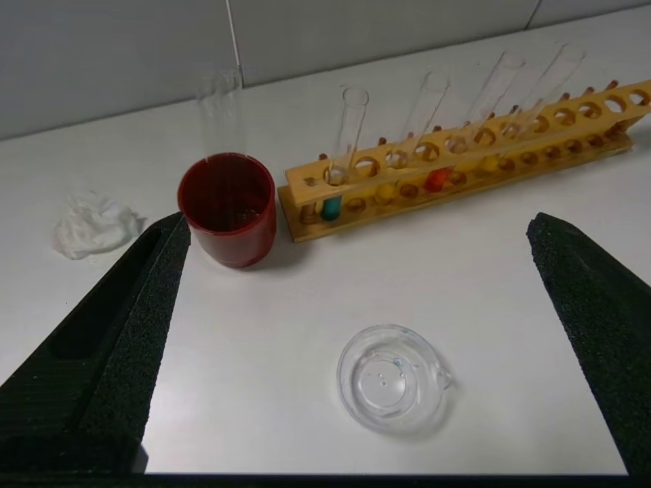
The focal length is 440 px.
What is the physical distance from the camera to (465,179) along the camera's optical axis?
477 millimetres

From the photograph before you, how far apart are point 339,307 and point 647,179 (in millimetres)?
393

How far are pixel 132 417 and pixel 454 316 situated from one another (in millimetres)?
381

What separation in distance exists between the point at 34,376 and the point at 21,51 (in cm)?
46.6

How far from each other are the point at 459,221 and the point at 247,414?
288 millimetres

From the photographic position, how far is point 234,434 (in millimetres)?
376

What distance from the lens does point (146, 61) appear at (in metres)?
0.463

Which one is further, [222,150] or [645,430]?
[222,150]

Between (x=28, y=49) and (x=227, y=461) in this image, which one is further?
(x=28, y=49)

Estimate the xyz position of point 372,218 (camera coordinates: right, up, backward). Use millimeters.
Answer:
(49, 26, -454)

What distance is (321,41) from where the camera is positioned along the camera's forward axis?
1.675ft

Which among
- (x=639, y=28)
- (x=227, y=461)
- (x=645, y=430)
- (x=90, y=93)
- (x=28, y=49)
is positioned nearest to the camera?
(x=645, y=430)

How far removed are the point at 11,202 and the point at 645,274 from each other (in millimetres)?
674

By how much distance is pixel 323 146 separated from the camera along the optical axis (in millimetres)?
507

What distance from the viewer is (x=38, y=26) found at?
1.297 feet

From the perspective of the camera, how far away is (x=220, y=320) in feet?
1.371

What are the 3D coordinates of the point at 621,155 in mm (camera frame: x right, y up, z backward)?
(352, 105, -517)

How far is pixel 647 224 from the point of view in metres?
0.478

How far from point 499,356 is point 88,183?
1.514 feet

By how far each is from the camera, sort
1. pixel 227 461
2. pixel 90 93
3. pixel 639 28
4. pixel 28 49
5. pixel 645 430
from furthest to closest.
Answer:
1. pixel 639 28
2. pixel 90 93
3. pixel 28 49
4. pixel 227 461
5. pixel 645 430

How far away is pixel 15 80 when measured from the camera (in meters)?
0.436

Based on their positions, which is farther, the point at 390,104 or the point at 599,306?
the point at 390,104

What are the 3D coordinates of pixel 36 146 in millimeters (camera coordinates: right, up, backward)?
(-331, 112, -494)
